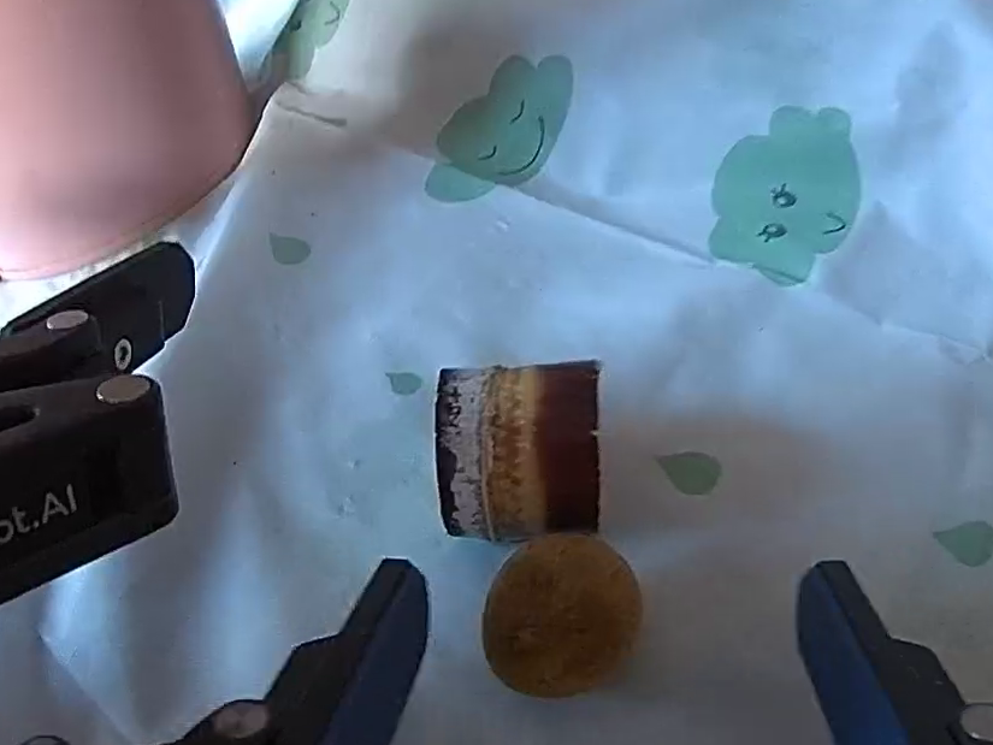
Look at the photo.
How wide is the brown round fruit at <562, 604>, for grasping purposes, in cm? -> About 2.6 centimeters.
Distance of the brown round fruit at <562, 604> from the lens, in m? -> It's 0.114 meters away.
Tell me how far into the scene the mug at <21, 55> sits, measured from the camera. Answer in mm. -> Around 161 millimeters.
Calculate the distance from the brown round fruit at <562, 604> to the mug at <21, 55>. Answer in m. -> About 0.231 meters, straight-line.
